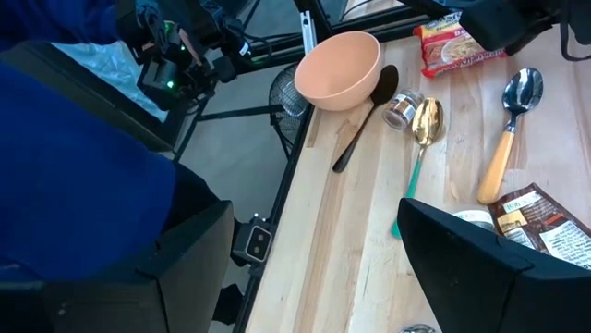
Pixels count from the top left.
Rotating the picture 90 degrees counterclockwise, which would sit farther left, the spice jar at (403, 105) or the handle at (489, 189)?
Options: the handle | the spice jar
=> the spice jar
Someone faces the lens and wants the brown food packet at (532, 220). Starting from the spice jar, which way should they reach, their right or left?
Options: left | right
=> left
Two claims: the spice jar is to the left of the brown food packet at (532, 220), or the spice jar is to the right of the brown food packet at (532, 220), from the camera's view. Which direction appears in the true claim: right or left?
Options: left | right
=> left
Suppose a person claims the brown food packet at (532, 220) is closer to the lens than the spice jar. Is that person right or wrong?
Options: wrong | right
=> right
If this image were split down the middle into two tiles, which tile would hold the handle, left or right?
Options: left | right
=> right
